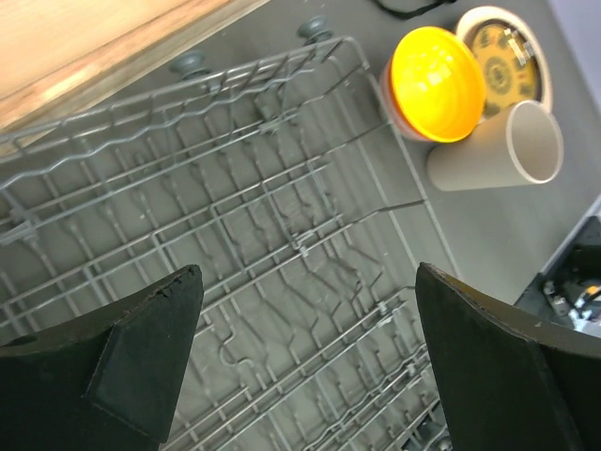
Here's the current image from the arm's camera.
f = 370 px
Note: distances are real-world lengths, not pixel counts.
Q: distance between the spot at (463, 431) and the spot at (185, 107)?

0.320m.

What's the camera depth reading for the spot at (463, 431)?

0.102m.

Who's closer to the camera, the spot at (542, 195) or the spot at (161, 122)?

The spot at (161, 122).

